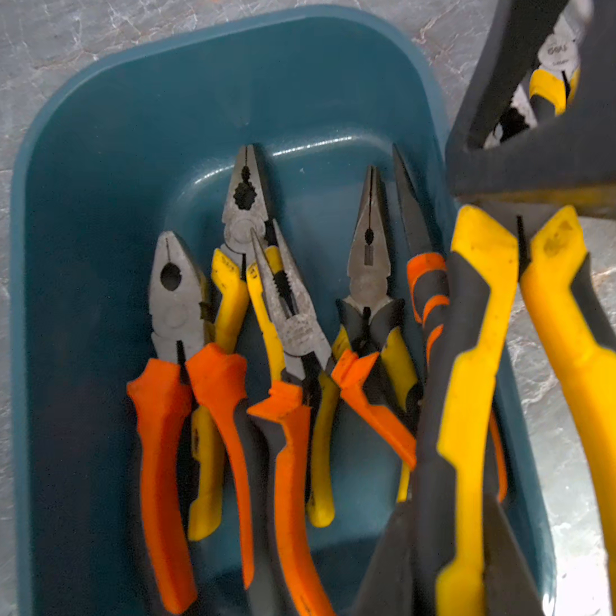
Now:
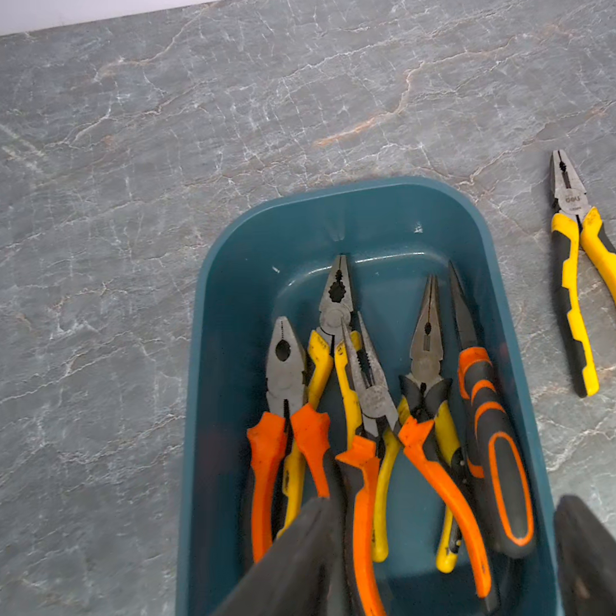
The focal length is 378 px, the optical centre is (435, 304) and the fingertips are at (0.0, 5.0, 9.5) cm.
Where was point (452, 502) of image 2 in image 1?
[404, 453]
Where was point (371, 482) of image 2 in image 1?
[297, 437]
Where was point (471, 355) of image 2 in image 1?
[421, 264]
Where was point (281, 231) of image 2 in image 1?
[149, 108]
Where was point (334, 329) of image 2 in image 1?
[243, 245]
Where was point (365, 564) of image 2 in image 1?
[293, 540]
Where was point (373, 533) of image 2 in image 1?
[309, 496]
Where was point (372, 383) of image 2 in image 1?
[294, 312]
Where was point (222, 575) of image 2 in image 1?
[107, 568]
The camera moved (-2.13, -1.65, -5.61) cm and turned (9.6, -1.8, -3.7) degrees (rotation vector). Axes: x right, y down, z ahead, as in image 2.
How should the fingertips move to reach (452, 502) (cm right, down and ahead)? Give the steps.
Same point in image 1: (404, 453)
Lens distortion: small
Corrected for the turn = (404, 453) rotated by (-9.6, 1.8, 3.7) degrees = (401, 529)
Disparity in x = 401 − 452 = -51 px
Pixels from centre = 401 − 435 = -34 px
Depth = (focal length × move right − pixels from centre × move ahead) / disparity = (378 × (-2.13) − (-34) × (-5.61)) / (-51) = (-805.14 − 190.74) / (-51) = -995.88 / (-51) = 19.5 cm
Right of the camera ≈ 0.9 cm
Down from the camera ≈ 9.6 cm
Offset = (right, down, depth) − fingertips = (0.9, 9.6, 19.5) − (0.0, 5.0, 9.5) = (0.9, 4.6, 10.0) cm
Between the fingers? no
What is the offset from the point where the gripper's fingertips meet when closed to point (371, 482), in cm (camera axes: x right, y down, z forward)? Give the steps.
Same point in image 1: (297, 437)
Lens distortion: small
Corrected for the turn = (297, 437) rotated by (-9.6, 1.8, 3.7) degrees = (290, 501)
Disparity in x = 290 − 371 = -81 px
Pixels from centre = 290 − 435 = -145 px
Depth = (focal length × move right − pixels from centre × move ahead) / disparity = (378 × (-2.13) − (-145) × (-5.61)) / (-81) = (-805.14 − 813.45) / (-81) = -1618.59 / (-81) = 20.0 cm
Right of the camera ≈ -3.4 cm
Down from the camera ≈ 8.8 cm
Offset = (right, down, depth) − fingertips = (-3.4, 8.8, 20.0) − (0.0, 5.0, 9.5) = (-3.4, 3.8, 10.5) cm
Between the fingers? no
